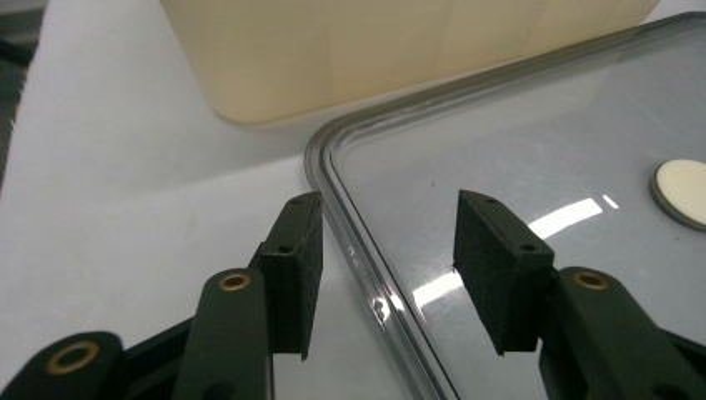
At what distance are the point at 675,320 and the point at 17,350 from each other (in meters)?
0.225

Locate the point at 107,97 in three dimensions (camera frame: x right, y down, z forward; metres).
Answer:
(-0.127, -0.053, 0.186)

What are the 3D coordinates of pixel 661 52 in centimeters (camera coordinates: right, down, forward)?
(18.8, -9.0, 21.9)

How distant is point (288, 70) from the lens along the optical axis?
0.500ft

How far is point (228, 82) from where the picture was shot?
0.150 m

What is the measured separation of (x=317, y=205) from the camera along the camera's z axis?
0.097 metres

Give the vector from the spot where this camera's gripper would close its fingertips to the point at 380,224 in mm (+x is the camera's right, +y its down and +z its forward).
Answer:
(1, 2, 35)

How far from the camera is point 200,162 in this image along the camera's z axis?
163 millimetres

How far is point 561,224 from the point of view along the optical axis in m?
0.150

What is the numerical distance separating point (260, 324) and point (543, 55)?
223mm

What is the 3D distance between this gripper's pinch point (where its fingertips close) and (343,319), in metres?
0.039

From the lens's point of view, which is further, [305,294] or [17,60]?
[17,60]

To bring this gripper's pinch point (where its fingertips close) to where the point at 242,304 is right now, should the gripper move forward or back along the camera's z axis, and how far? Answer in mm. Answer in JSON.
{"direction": "back", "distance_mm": 52}

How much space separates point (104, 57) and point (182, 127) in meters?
0.080

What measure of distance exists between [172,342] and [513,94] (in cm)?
19.5

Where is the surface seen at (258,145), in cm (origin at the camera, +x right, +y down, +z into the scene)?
(-4.4, -2.6, 17.0)

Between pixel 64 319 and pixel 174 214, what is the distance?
5.0 centimetres

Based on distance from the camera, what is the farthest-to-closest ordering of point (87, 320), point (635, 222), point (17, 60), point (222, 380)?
point (17, 60), point (635, 222), point (87, 320), point (222, 380)

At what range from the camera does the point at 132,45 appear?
211 mm

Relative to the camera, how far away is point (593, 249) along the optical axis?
144 millimetres

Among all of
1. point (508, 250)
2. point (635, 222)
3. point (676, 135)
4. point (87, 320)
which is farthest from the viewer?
point (676, 135)

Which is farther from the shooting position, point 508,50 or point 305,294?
point 508,50

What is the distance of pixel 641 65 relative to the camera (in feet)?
0.693

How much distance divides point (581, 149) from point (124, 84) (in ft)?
0.776

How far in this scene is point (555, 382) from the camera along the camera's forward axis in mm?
64

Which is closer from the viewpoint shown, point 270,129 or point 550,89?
point 270,129

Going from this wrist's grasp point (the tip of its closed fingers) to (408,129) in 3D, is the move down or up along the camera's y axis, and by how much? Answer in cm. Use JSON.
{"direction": "up", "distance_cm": 4.2}
